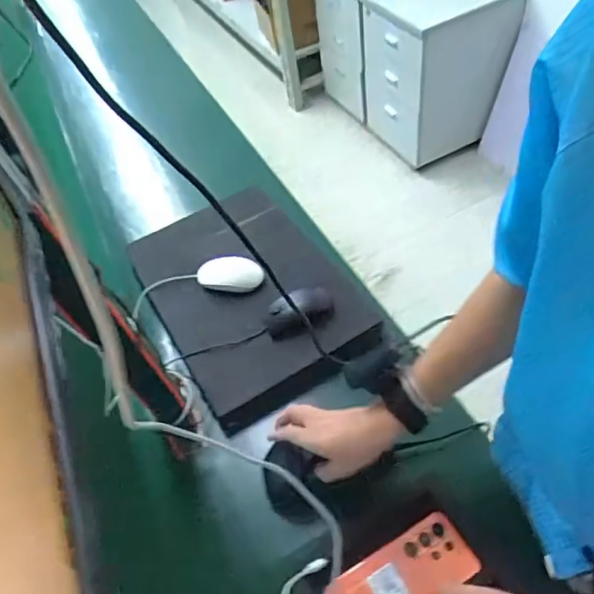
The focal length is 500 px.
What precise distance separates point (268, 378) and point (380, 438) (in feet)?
0.77

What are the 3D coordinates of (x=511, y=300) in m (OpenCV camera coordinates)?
(0.212, 0.004, 0.495)

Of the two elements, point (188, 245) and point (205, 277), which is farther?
point (188, 245)

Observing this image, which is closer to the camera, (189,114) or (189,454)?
(189,454)

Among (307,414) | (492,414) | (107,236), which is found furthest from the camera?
(107,236)

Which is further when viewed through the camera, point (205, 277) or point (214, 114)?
point (214, 114)

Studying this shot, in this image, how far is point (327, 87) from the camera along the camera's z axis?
7.736 feet

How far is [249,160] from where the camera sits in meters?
1.22

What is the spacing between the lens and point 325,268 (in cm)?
84.3

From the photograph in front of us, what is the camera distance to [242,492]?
71.9cm

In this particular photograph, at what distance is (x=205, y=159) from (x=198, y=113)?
0.441 ft

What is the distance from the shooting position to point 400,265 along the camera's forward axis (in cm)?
171.3

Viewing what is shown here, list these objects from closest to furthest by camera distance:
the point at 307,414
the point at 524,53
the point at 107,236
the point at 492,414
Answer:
the point at 307,414, the point at 492,414, the point at 107,236, the point at 524,53

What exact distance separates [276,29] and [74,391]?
2.27m

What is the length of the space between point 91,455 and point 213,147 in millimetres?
777

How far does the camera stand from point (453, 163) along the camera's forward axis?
2162 mm

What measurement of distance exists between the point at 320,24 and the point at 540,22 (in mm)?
801

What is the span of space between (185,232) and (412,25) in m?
1.94

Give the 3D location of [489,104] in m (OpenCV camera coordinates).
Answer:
(0.787, -0.789, 2.082)

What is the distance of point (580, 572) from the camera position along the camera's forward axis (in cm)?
45.0

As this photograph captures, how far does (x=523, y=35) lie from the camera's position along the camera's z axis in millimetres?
1872

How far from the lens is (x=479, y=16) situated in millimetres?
1816

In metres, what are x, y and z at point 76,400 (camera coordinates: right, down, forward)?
(-0.281, 0.132, 0.637)
